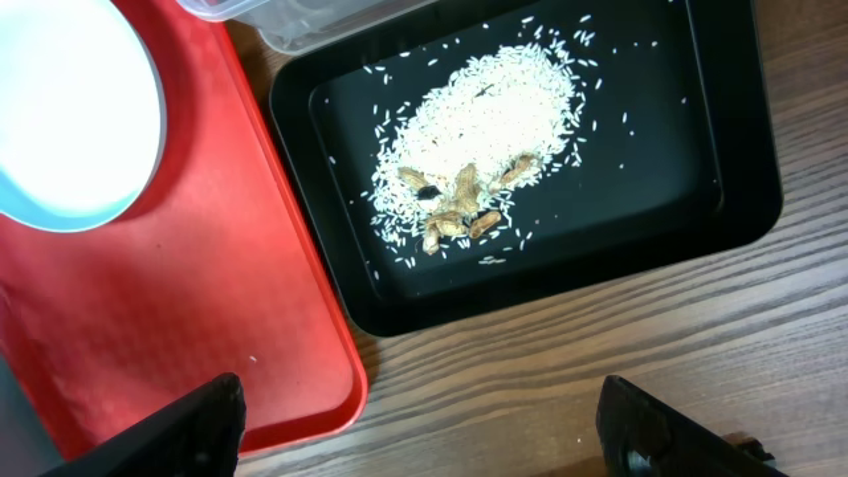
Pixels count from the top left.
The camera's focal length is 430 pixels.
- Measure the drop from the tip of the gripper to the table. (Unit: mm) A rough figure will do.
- Approximately 217mm
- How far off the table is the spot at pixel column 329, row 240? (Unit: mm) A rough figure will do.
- Approximately 26mm
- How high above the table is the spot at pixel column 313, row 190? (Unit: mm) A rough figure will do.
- Approximately 23mm
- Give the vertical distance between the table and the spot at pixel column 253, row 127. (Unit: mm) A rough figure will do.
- Approximately 0mm
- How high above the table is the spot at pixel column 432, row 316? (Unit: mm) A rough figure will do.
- Approximately 16mm
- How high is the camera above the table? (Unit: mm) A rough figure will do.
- Approximately 301mm
